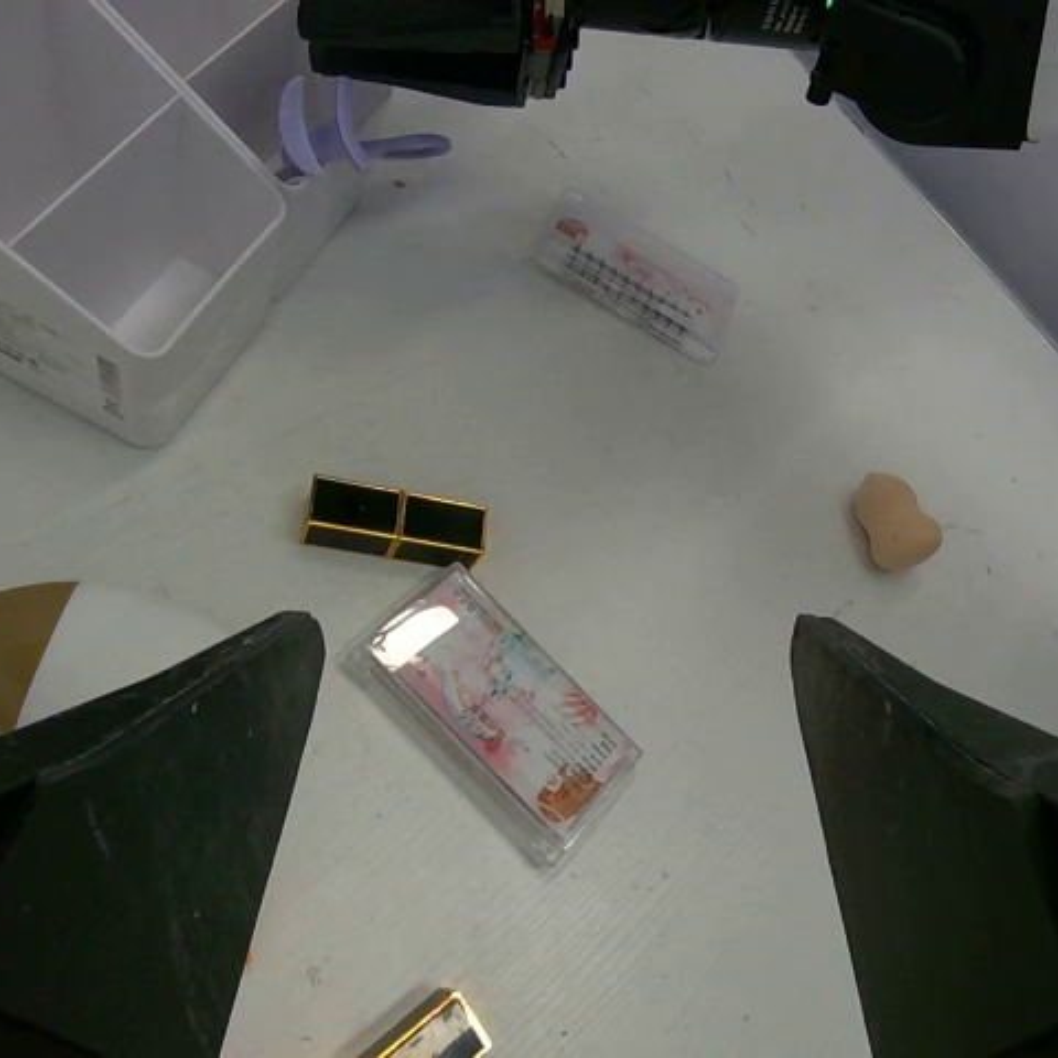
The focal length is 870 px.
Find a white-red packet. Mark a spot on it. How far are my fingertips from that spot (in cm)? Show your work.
Where the fingertips would meet: pixel (551, 634), depth ~ 14.9 cm
White-red packet: pixel (638, 274), depth ~ 50.4 cm
Forward = object depth - fingertip depth = 50.4 - 14.9 = 35.5 cm
Right of the fingertips ~ 3.7 cm
Down from the fingertips ~ -17.0 cm
Straight-line distance = sqrt(forward**2 + right**2 + down**2) = sqrt(35.5**2 + 3.7**2 + (-17.0)**2) = 39.5 cm
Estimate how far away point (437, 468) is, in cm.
40.0
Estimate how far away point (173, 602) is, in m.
0.325
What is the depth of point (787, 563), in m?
0.462
